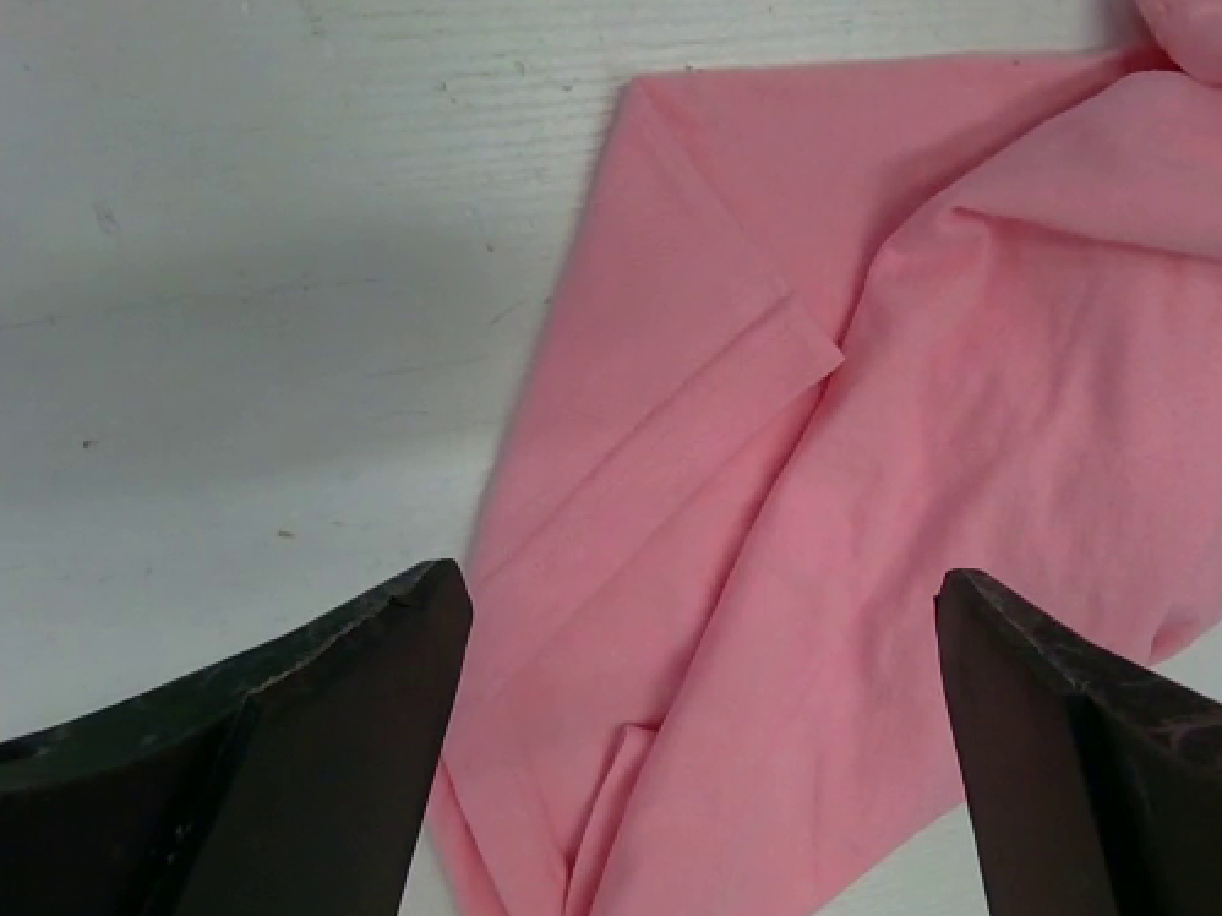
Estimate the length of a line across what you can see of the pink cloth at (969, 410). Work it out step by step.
True size ≈ 20.9 cm
Opposite edges: (730, 75), (1146, 659)
Size in the image = √((1146 − 730)² + (659 − 75)²) = 717 px
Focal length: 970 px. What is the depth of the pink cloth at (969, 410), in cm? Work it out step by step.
Distance from the camera = focal length × true size / size in the image = 970 × 20.9 / 717 = 28.3 cm
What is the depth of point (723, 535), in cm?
26.7
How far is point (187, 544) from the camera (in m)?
0.232
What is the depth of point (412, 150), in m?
0.223
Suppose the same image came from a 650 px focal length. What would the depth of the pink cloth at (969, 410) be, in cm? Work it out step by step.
Distance from the camera = focal length × true size / size in the image = 650 × 20.9 / 717 = 18.9 cm
